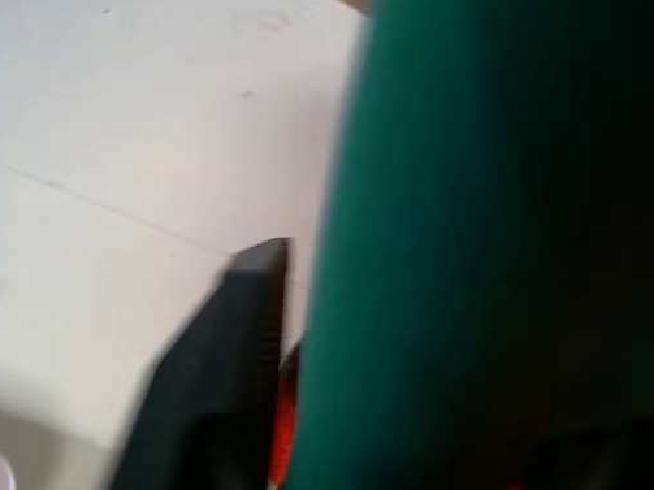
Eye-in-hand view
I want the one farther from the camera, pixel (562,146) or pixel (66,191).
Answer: pixel (66,191)
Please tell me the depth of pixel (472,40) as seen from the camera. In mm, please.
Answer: roughly 55 millimetres
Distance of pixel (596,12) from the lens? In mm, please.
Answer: roughly 56 millimetres
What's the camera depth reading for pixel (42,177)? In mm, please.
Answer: roughly 351 millimetres
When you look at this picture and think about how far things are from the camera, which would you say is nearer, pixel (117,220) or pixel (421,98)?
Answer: pixel (421,98)
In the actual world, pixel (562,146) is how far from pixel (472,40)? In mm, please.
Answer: roughly 16 millimetres
